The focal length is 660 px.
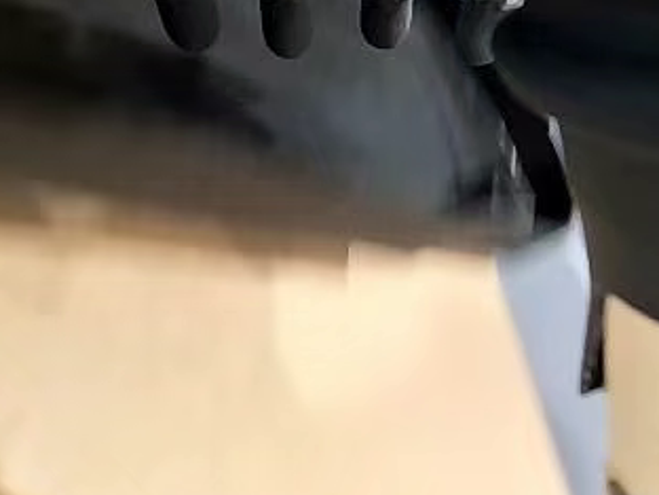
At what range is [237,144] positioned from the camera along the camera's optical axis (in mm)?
164

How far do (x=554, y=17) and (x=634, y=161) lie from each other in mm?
15

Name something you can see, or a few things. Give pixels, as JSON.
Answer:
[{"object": "carton", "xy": [55, 441]}]

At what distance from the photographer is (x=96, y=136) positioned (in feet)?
0.459

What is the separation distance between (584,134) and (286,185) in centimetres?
12.1

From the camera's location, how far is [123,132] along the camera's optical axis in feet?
0.471

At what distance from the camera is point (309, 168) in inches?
7.15

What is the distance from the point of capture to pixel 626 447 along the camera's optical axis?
78mm

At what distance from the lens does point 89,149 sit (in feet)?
0.457

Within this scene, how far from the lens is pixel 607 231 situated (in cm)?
6.5

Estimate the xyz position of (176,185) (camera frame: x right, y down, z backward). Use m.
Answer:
(-0.036, -0.015, -0.153)

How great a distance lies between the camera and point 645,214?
0.199 ft

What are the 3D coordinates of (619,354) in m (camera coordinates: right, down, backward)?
(0.031, 0.011, -0.072)
